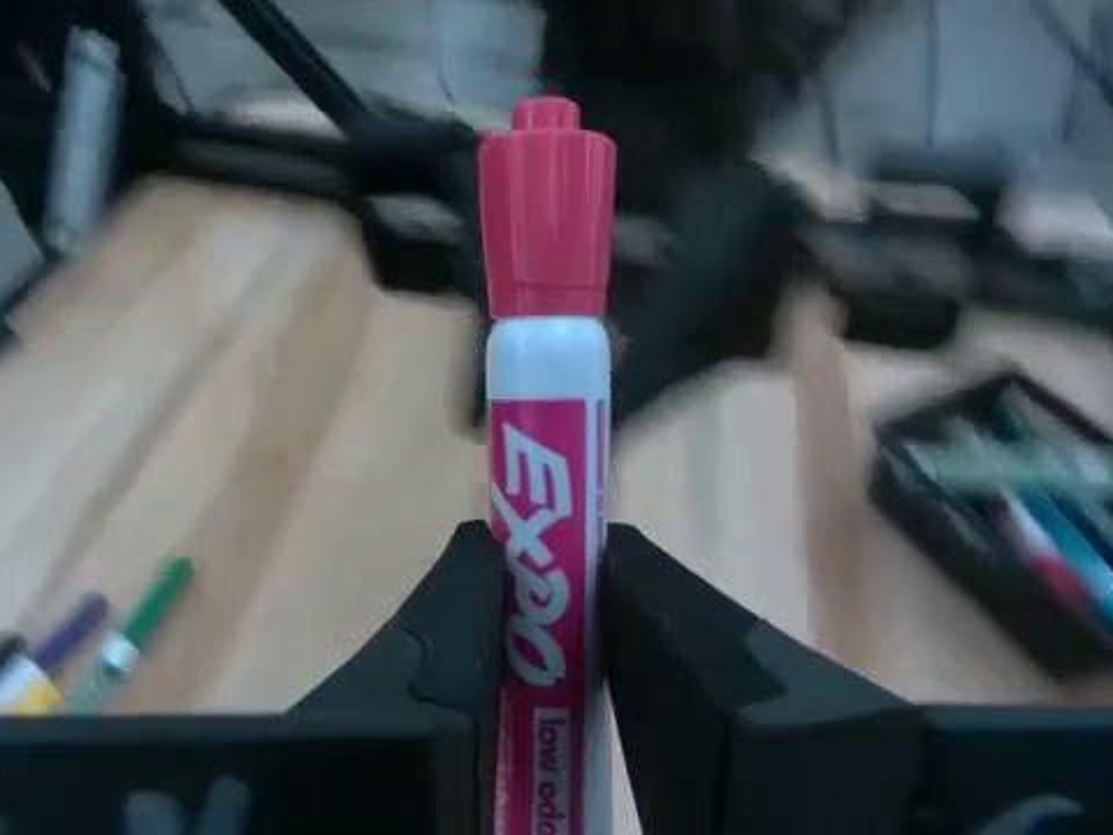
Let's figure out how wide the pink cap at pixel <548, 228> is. 1.6 cm.
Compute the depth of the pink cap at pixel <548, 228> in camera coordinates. 9.1 cm.
